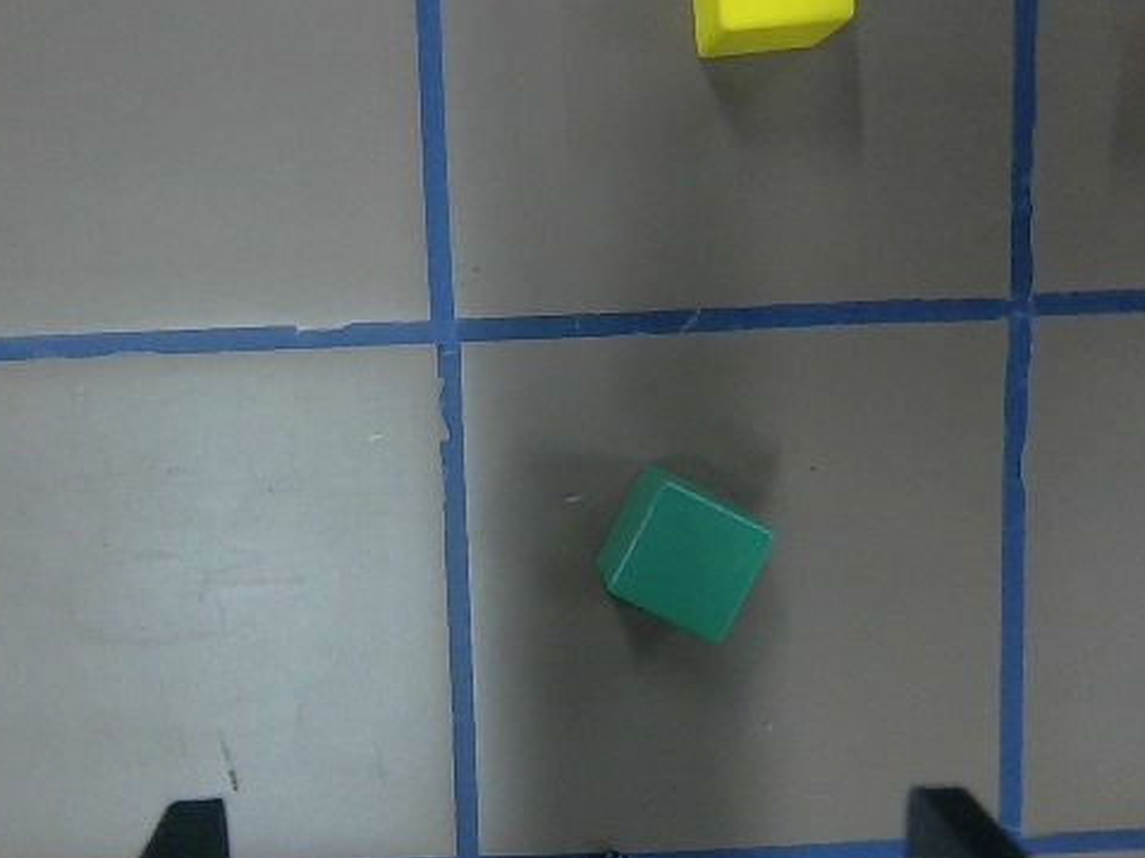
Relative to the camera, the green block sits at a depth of 44.2 centimeters.
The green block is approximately 5.8 centimeters in width.
